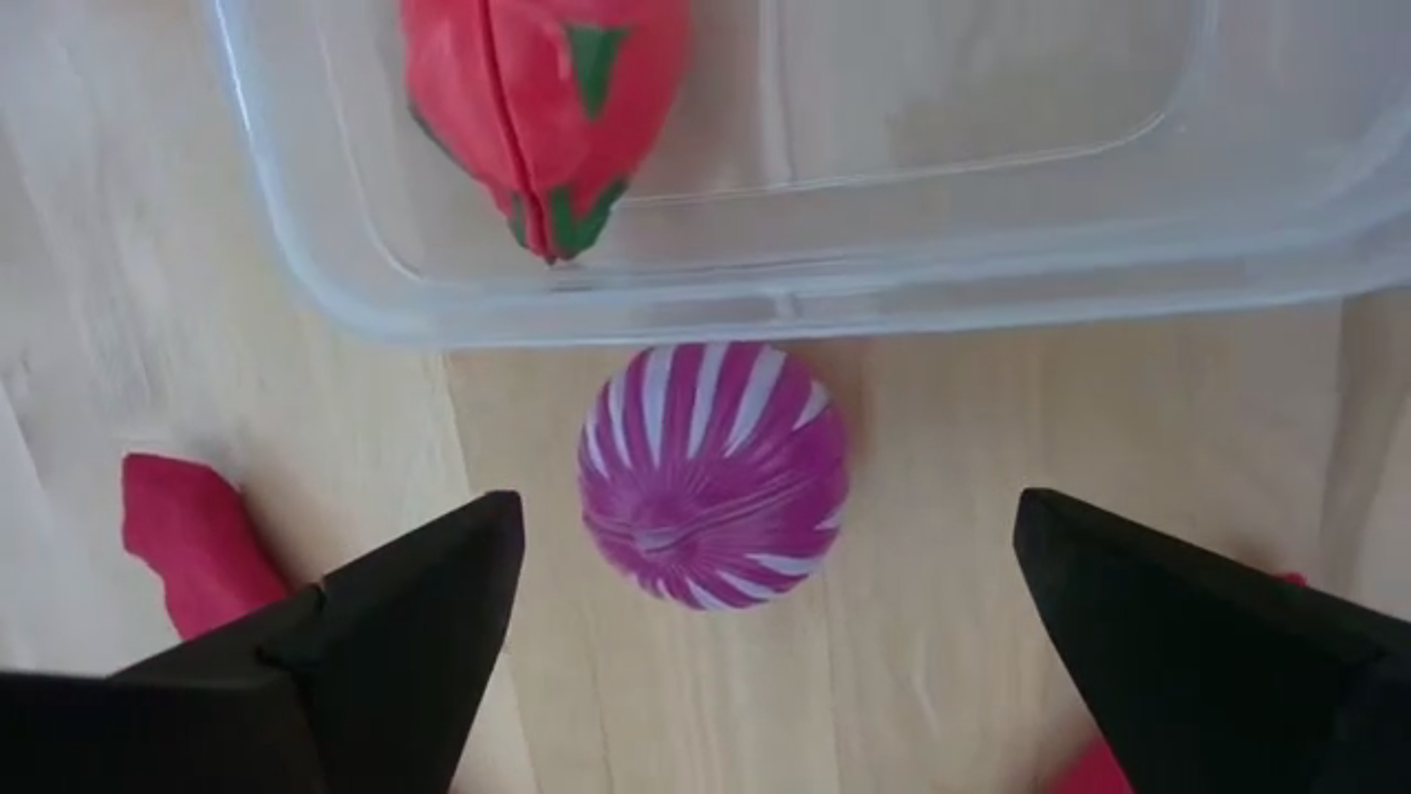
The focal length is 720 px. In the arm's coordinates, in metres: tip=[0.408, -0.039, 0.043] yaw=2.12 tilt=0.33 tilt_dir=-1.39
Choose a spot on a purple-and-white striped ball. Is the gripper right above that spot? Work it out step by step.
Purple-and-white striped ball: pixel (713, 444)
Where the gripper would land: (794, 498)
Offset right in the picture ~ -0.013 m
Offset up in the picture ~ 0.009 m
Picture right, in the arm's axes = (cos(yaw), sin(yaw)) = (cos(2.12), sin(2.12)) = (-0.522, 0.853)
Picture up, in the arm's axes = (-sin(yaw), cos(yaw)) = (-0.853, -0.522)
Move = offset right * picture right + offset up * picture up = -0.013 * (-0.522, 0.853) + 0.009 * (-0.853, -0.522) = (-0.001, -0.016) m
Target = tip + move = (0.408, -0.039) + (-0.001, -0.016) = (0.407, -0.055) m
Length of the move = sqrt((-0.001)**2 + (-0.016)**2) = 0.016 m
Lined up (within 0.02 m)? 0.016 < 0.02, so yes
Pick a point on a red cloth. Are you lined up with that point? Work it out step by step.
Red cloth: pixel (188, 532)
Where the gripper would land: (794, 498)
Offset right in the picture ~ -0.187 m
Offset up in the picture ~ -0.041 m
Picture right, in the arm's axes = (cos(yaw), sin(yaw)) = (cos(2.12), sin(2.12)) = (-0.522, 0.853)
Picture up, in the arm's axes = (-sin(yaw), cos(yaw)) = (-0.853, -0.522)
Move = offset right * picture right + offset up * picture up = -0.187 * (-0.522, 0.853) + (-0.041) * (-0.853, -0.522) = (0.133, -0.138) m
Target = tip + move = (0.408, -0.039) + (0.133, -0.138) = (0.541, -0.177) m
Length of the move = sqrt(0.133**2 + (-0.138)**2) = 0.192 m
Lined up (within 0.02 m)? 0.192 >= 0.02, so no
